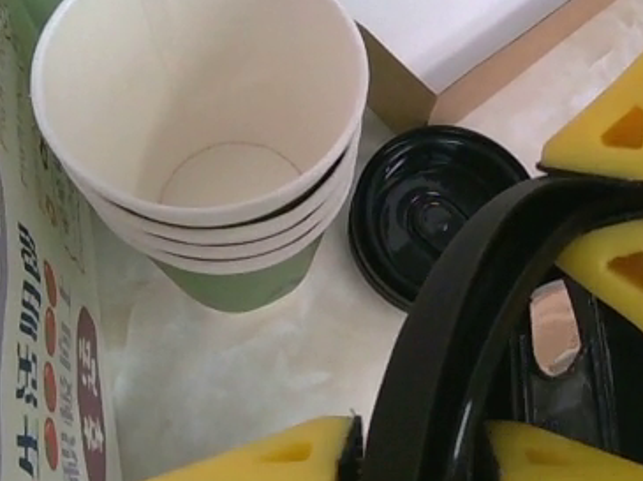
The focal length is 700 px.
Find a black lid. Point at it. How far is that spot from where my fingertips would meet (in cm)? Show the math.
Where the fingertips would meet: pixel (420, 452), depth ≈ 9.4 cm
Black lid: pixel (432, 175), depth ≈ 33.0 cm
Forward = object depth − fingertip depth = 33.0 − 9.4 = 23.6 cm
Right of the fingertips ≈ 0.8 cm
Down from the fingertips ≈ -4.6 cm
Distance = √(forward² + right² + down²) = √(23.6² + 0.8² + (-4.6)²) = 24.1 cm
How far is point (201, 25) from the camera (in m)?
0.220
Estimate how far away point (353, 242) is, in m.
0.307
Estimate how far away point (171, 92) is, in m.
0.241
